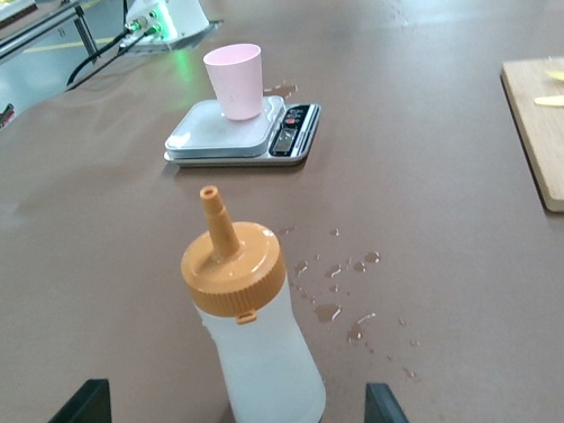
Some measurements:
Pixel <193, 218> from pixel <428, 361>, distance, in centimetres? 30.7
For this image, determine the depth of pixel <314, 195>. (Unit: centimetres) 51.5
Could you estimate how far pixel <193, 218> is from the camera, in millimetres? 518
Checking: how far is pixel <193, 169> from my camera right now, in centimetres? 60.3
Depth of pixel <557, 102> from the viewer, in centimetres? 55.1
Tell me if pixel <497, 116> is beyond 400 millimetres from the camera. Yes
